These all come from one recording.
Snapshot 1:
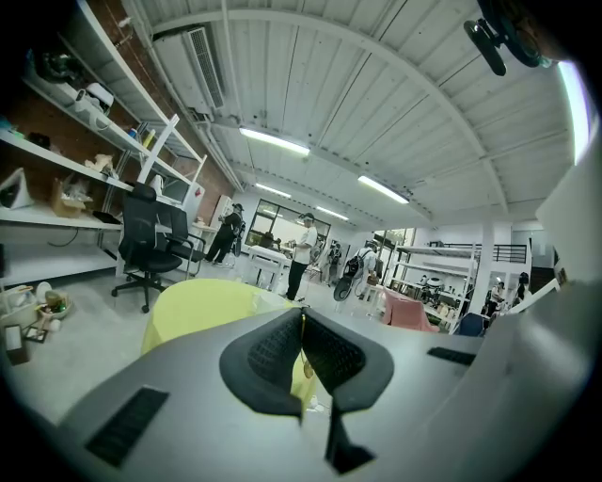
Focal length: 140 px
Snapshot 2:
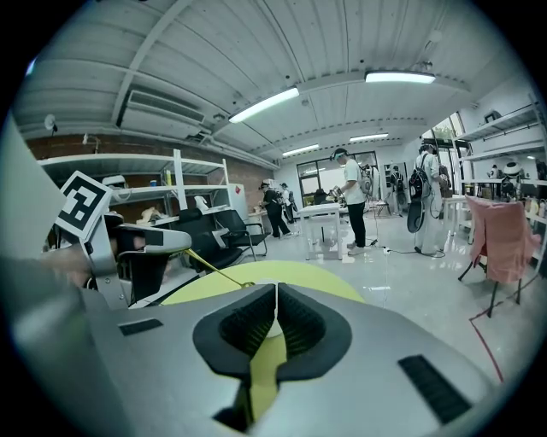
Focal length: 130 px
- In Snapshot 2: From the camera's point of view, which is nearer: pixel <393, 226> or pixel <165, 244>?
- pixel <165, 244>
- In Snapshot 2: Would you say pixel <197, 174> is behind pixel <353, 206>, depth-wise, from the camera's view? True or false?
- true
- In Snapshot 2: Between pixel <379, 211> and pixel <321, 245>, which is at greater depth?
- pixel <379, 211>
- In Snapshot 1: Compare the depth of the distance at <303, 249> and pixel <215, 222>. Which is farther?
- pixel <215, 222>
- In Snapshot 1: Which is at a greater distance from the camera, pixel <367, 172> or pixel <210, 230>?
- pixel <210, 230>
